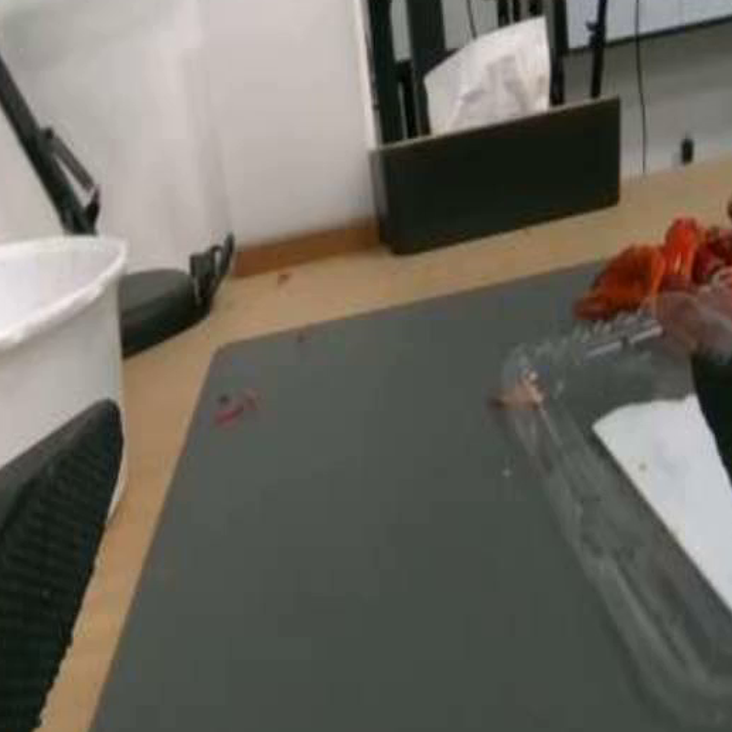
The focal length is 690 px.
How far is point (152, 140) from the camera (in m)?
0.74
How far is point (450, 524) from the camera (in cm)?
28.2
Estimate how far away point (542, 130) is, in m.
0.65
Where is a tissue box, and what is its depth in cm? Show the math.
Pixel: (452, 187)
Edges: (376, 203), (619, 151)
Size in pixels = sqrt((619 - 376)^2 + (203 - 151)^2) = 249 px
Physical size: about 23.8 cm
Distance = focal length * physical size / size in pixels = 690 * 23.8 / 249 = 66.0 cm
